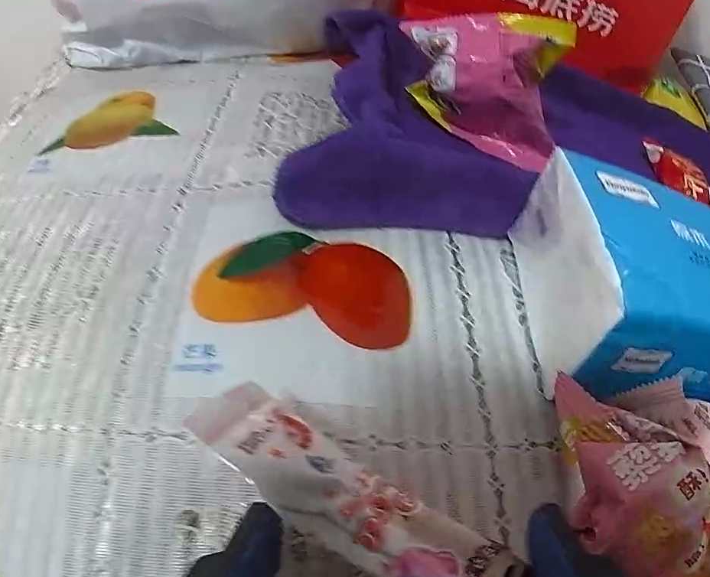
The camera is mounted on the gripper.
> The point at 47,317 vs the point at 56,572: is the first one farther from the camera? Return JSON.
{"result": true}
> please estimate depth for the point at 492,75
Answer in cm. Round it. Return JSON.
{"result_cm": 23}
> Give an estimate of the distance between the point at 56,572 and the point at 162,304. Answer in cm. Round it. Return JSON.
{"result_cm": 10}
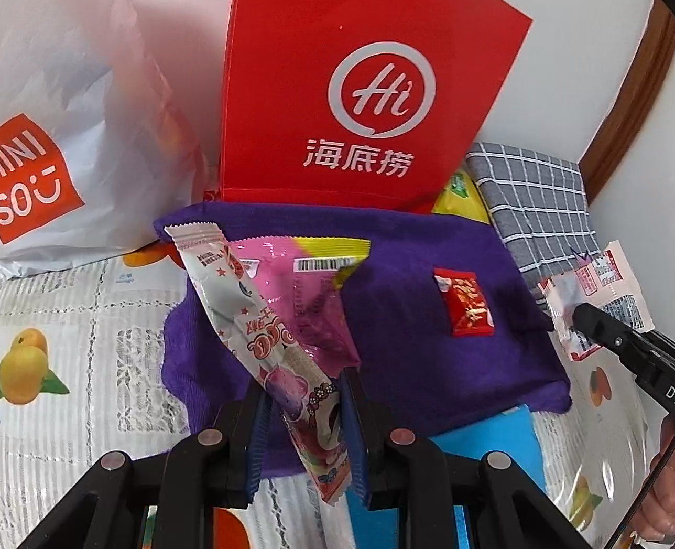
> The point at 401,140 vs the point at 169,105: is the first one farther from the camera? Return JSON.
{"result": true}
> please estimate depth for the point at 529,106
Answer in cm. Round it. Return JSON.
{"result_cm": 39}
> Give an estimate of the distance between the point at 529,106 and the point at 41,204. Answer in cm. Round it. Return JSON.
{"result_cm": 60}
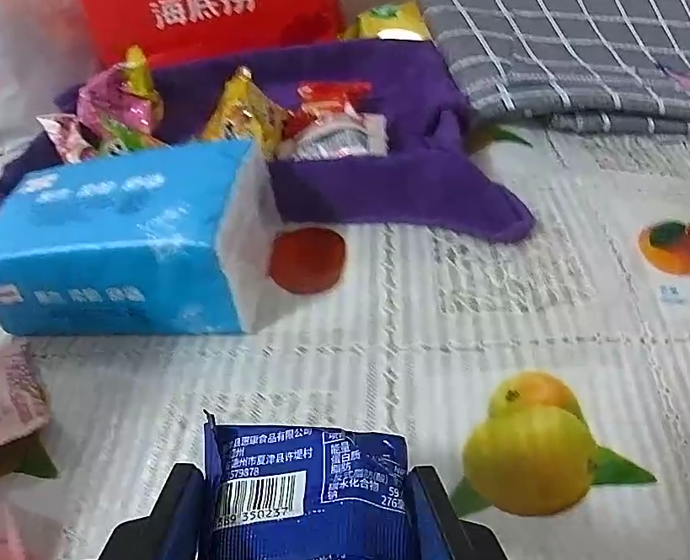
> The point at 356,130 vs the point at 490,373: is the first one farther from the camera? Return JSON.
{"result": true}
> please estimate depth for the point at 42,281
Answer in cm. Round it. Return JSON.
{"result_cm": 22}
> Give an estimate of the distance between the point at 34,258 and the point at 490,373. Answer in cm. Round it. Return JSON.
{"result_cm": 21}
